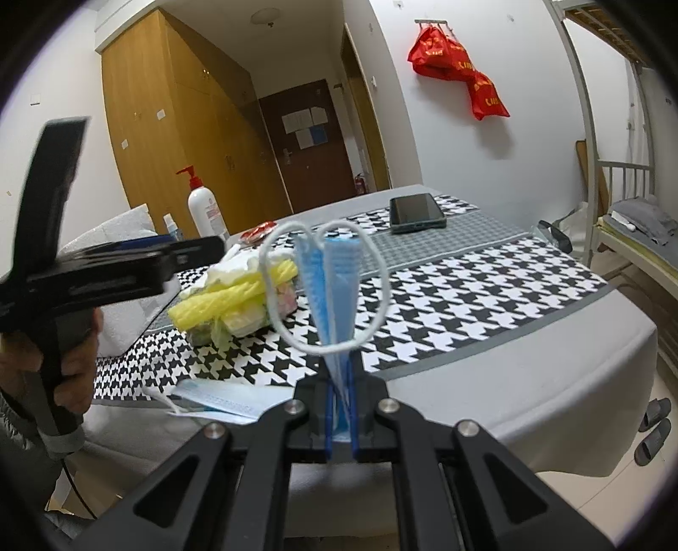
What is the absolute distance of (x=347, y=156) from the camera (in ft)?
11.696

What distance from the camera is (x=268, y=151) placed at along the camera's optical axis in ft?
10.618

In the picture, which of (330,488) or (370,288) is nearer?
(330,488)

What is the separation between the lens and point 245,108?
2.450m

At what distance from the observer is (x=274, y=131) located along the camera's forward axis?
10.874 feet

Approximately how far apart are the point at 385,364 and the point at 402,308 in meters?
0.058

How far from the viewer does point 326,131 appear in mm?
3355

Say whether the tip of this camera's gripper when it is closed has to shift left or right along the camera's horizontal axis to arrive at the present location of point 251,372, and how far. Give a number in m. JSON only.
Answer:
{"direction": "left", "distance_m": 0.066}

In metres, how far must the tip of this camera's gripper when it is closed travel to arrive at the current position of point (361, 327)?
0.065

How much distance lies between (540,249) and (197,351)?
0.363 meters

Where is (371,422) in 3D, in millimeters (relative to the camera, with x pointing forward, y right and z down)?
(73, 10, 42)

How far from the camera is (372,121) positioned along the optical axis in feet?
7.672

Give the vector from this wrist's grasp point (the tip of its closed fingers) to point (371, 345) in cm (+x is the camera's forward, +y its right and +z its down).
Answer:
(4.4, 2.1, 0.2)

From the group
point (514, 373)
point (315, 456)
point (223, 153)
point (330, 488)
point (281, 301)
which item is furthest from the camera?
point (223, 153)

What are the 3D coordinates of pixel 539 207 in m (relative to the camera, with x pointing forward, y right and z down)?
(1.320, 1.362, -0.549)

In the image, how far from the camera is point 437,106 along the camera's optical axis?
105.6cm

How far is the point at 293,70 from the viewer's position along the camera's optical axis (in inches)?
111.23

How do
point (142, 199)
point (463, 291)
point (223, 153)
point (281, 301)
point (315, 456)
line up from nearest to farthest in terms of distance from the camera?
point (315, 456)
point (463, 291)
point (281, 301)
point (142, 199)
point (223, 153)

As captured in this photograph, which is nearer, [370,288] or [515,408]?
[515,408]

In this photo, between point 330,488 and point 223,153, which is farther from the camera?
point 223,153

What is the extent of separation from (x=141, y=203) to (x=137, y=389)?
1.768 metres

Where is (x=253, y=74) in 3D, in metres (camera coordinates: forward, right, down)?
(2.798, -1.312, -3.263)

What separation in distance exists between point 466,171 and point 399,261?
1330 mm

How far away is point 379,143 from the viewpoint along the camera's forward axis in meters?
2.466

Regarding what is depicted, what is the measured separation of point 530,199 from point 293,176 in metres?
3.293

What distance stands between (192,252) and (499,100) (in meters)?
1.610

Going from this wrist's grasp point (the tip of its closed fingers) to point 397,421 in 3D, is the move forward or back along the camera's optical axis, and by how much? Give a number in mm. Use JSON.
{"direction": "back", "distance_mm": 60}
